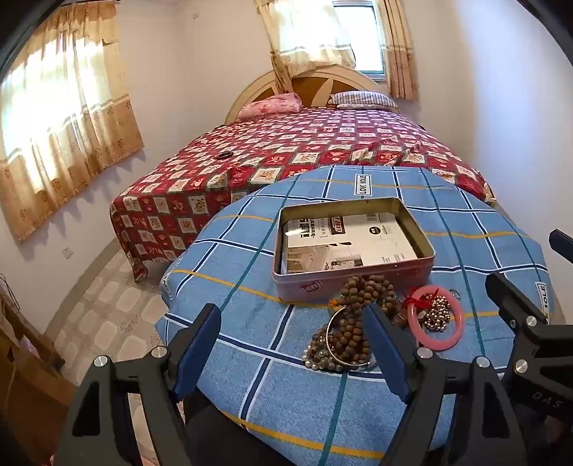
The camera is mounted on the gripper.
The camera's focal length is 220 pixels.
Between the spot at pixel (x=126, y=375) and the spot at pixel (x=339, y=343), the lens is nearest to the spot at pixel (x=126, y=375).
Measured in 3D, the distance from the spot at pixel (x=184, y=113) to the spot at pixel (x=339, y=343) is 3.04 meters.
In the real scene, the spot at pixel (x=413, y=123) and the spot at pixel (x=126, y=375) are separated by 1.84 meters, point to point.
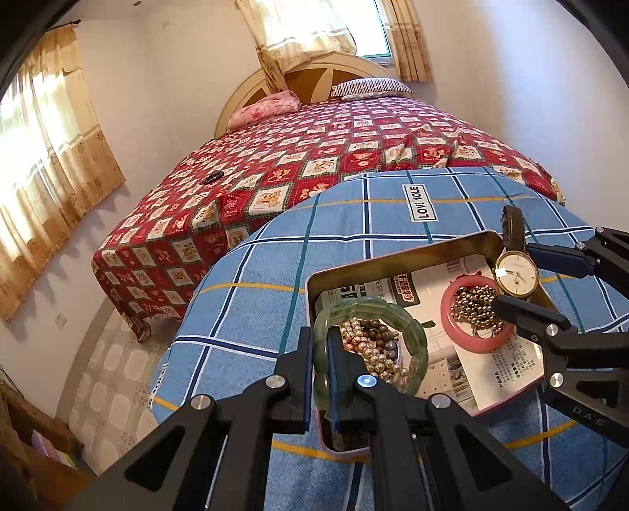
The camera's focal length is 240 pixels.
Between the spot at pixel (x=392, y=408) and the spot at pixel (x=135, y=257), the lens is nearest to the spot at pixel (x=392, y=408).
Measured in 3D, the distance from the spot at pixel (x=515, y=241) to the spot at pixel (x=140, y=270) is 0.92 meters.
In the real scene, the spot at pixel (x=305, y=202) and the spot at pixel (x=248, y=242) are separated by 0.12 meters, point to point.
